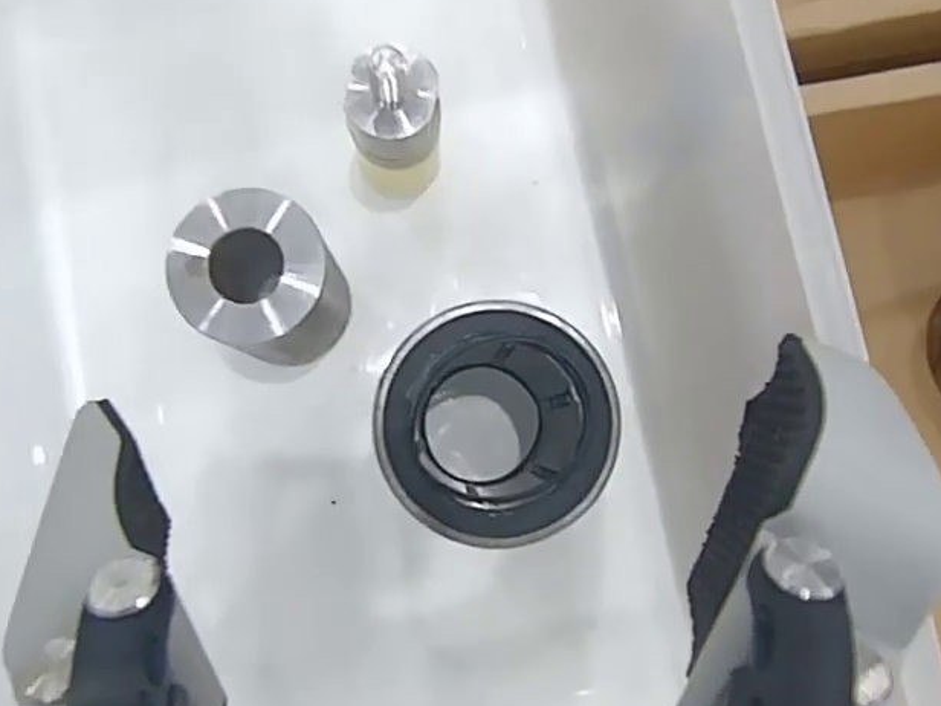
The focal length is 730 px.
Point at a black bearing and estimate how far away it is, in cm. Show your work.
Location: (503, 517)
Edge pixels: (373, 424), (619, 424)
Apparent size = 619 - 373 = 246 px
Real size ≈ 5.0 cm
Depth = focal length · real size / apparent size = 730 · 5.0 / 246 = 14.8 cm
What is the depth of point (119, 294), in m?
0.220
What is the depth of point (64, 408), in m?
0.216
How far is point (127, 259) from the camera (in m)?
0.221
